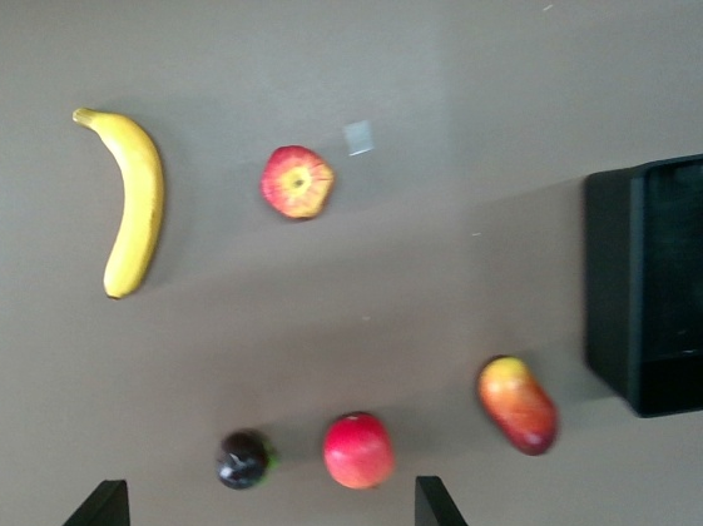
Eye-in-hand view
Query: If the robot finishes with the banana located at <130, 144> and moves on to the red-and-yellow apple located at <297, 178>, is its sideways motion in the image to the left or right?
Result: Right.
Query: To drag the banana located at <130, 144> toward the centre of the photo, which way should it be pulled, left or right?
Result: Right.
